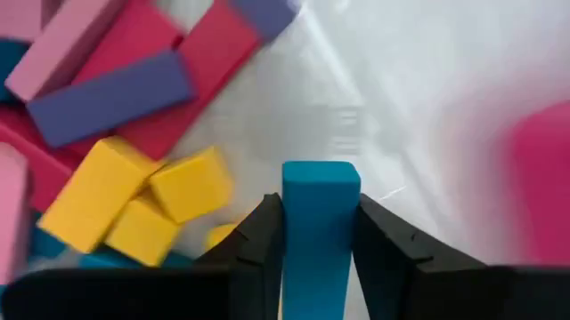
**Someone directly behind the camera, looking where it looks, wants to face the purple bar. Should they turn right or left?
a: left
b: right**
a

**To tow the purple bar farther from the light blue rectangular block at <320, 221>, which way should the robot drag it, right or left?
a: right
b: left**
b

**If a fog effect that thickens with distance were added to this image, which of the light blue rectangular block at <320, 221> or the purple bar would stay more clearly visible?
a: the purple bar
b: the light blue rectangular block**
b

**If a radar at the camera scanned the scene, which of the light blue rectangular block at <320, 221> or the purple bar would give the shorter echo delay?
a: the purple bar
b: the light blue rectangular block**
b

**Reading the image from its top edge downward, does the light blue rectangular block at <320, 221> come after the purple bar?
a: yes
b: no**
a

